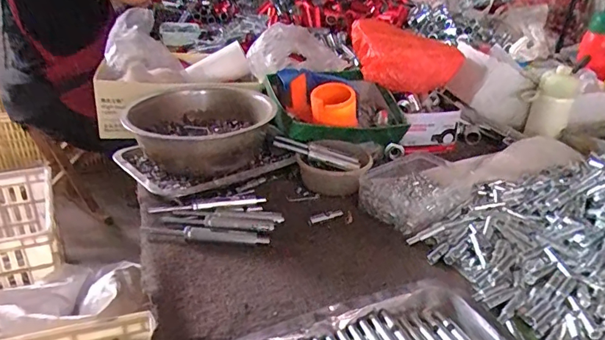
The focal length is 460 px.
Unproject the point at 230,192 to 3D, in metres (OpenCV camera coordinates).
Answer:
(-0.105, 0.032, 0.668)

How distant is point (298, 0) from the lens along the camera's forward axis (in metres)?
1.46

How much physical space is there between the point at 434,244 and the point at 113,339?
23.86 inches

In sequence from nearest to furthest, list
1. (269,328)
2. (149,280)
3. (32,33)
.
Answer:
(269,328) → (149,280) → (32,33)

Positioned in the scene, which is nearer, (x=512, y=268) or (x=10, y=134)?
(x=512, y=268)

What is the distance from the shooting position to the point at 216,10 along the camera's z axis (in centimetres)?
173.7

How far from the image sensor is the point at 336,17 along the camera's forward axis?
4.174ft

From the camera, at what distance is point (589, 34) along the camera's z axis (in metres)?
1.05

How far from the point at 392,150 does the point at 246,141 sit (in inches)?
11.52

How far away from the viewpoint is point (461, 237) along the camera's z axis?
57.1 centimetres

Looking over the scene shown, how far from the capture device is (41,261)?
105.2 centimetres

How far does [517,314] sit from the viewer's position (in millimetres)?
468

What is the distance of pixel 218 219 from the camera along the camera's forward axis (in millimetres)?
598

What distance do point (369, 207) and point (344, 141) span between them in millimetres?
138

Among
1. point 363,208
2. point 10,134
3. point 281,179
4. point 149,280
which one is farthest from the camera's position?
point 10,134

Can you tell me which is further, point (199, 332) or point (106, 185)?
point (106, 185)

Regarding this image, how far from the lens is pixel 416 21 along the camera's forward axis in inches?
49.44

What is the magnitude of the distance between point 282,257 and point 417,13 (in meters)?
0.97

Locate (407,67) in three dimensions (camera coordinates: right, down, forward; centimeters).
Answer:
(17.8, -17.4, 78.1)

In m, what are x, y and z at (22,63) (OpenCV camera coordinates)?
(-0.733, -0.279, 1.203)

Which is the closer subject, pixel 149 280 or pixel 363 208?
pixel 149 280

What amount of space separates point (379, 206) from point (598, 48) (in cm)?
75.9

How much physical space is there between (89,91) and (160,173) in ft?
1.97
